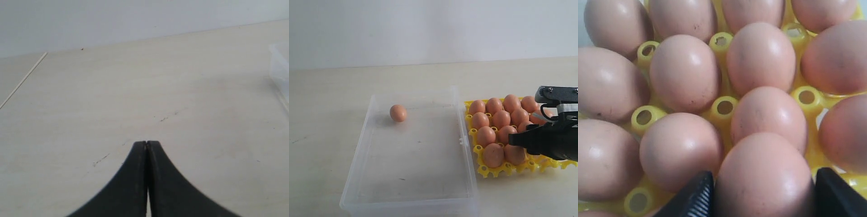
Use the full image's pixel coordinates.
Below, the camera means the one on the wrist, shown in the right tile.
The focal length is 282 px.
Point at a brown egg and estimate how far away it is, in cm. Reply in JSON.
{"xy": [765, 206], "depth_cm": 9.3}
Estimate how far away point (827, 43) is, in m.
0.155
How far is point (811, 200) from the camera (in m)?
0.104
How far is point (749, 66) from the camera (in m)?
0.149
